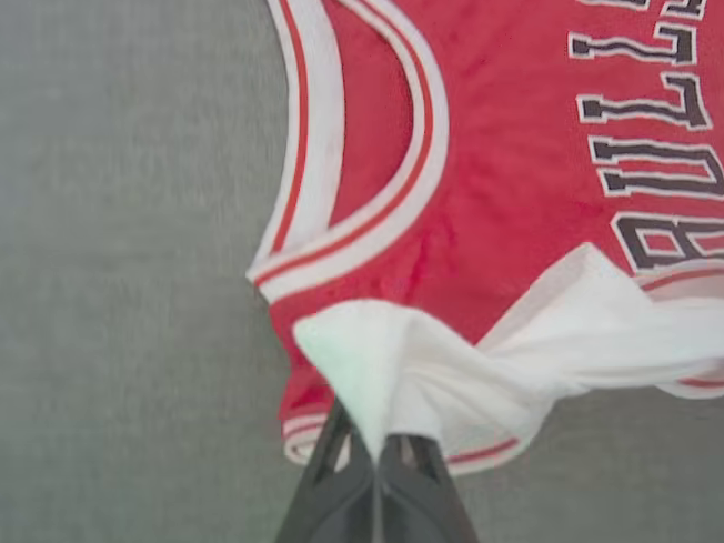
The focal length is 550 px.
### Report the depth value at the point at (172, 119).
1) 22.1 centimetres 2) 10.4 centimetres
1)

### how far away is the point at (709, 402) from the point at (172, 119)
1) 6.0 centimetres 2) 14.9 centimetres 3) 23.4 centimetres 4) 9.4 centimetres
3)

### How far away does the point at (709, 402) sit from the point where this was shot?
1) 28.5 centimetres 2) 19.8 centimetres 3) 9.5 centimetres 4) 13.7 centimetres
2)

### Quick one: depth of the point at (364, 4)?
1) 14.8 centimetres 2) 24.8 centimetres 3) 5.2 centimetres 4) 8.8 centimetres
2)

